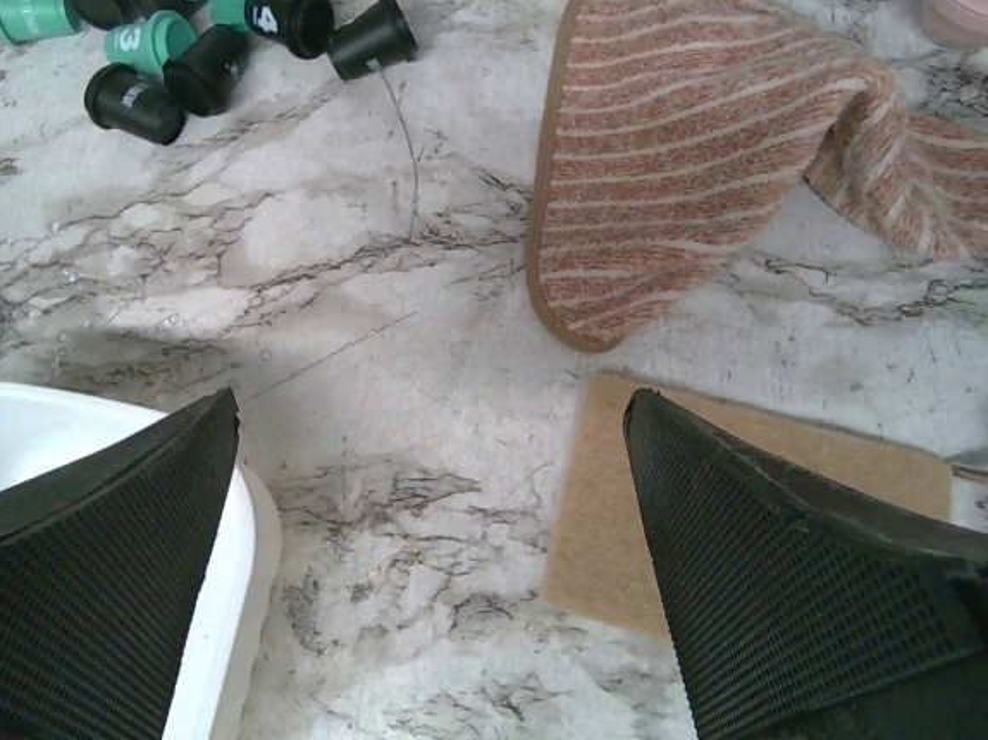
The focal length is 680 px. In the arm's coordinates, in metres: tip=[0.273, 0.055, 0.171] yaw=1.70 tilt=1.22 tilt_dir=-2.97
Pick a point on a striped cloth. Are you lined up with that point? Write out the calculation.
Striped cloth: at (699, 95)
Spot straight below the gripper: (474, 492)
Gap right in the image ≈ 0.104 m
Gap up in the image ≈ 0.161 m
Image right, in the arm's axes = (cos(yaw), sin(yaw)) = (cos(1.70), sin(1.70)) = (-0.129, 0.992)
Image up, in the arm's axes = (-sin(yaw), cos(yaw)) = (-0.992, -0.129)
Move = gap right × image right + gap up × image up = 0.104 × (-0.129, 0.992) + 0.161 × (-0.992, -0.129) = (-0.173, 0.082) m
New position = tip + move = (0.273, 0.055) + (-0.173, 0.082) = (0.100, 0.137) m
Distance to move = √((-0.173)² + 0.082²) = 0.191 m
Lined up (within 0.02 m)? 0.191 ≥ 0.02, so no
